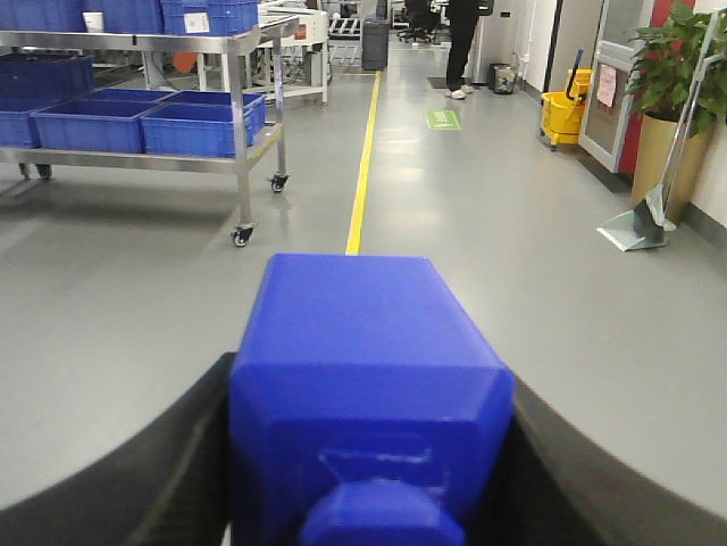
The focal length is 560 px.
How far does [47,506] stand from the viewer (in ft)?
0.212

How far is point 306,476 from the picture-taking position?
0.275 feet

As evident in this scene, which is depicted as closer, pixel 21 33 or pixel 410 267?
pixel 410 267

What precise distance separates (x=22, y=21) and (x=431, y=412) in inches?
109.90

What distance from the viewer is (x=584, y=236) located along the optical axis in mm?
2704

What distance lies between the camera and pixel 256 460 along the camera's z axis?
8.5 cm

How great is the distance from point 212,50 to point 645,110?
6.808ft

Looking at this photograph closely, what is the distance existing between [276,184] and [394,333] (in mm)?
3085

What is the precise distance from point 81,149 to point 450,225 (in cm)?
170.5

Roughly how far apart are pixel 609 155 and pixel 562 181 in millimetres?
292

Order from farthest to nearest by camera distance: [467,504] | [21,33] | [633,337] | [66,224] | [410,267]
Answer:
1. [66,224]
2. [21,33]
3. [633,337]
4. [410,267]
5. [467,504]

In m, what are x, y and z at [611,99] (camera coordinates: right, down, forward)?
(1.433, -0.901, 3.282)

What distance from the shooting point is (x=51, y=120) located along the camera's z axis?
7.831 ft

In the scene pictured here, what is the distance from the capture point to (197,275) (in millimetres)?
2263

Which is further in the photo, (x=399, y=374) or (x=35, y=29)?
(x=35, y=29)

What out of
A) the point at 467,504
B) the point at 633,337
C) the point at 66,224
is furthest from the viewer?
the point at 66,224

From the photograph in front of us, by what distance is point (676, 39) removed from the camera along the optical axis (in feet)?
8.243

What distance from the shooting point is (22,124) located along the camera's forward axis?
7.888 ft

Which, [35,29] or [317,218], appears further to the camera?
[317,218]

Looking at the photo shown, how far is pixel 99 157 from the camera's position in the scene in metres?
2.381

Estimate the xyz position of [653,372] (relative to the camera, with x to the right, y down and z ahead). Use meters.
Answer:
(0.904, 0.366, 1.773)

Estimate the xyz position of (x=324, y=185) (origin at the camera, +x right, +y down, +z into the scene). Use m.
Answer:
(-0.228, -0.400, 3.246)

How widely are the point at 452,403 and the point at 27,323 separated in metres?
2.187
